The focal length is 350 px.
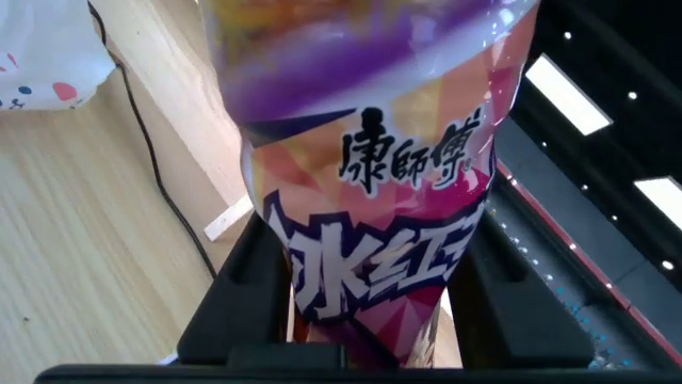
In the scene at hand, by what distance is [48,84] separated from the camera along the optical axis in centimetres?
25.9

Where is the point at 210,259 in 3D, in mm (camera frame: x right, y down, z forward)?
(-117, 58, 310)

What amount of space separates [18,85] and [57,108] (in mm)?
43

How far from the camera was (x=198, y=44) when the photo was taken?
1.728 ft

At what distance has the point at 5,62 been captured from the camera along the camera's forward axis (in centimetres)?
21.9

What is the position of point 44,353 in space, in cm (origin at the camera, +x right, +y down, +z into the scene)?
(-13.0, 6.9, 15.1)

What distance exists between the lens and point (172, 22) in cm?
53.0

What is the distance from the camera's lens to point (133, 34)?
0.530 metres

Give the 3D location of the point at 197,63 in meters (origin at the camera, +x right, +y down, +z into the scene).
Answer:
(-0.219, -0.200, 0.526)

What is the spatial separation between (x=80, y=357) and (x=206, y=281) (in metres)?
0.122

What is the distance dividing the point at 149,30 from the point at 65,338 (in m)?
0.517

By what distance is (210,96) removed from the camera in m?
0.512

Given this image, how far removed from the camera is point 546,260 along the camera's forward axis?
209.8 centimetres

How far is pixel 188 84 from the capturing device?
522 millimetres

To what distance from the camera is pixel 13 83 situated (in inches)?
9.09
